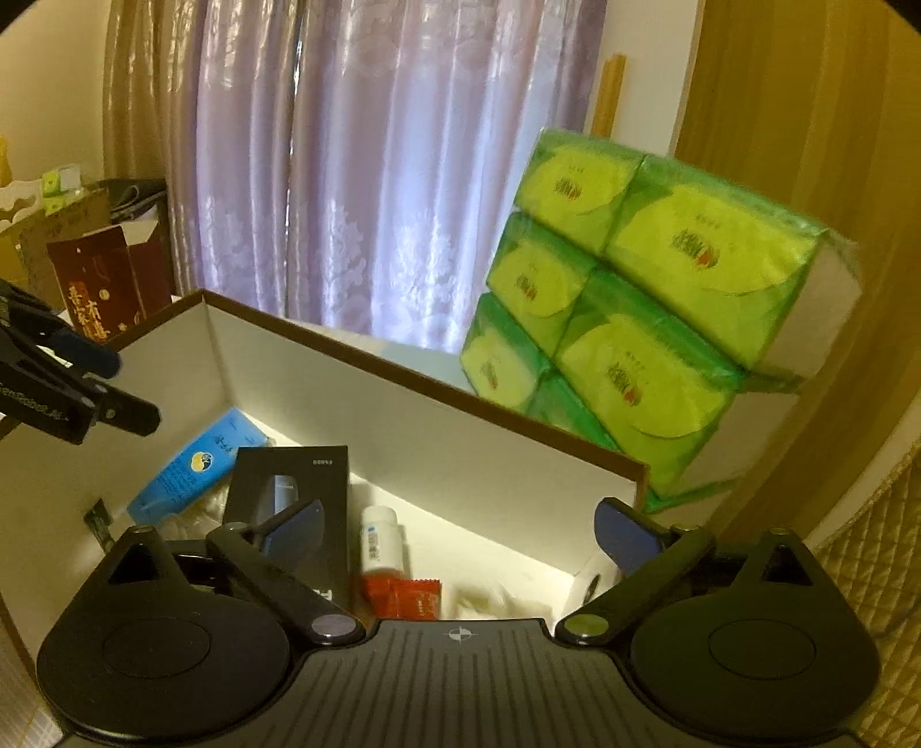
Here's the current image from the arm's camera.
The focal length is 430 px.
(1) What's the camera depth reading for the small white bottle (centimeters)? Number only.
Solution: 25.1
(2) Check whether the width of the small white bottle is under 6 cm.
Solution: yes
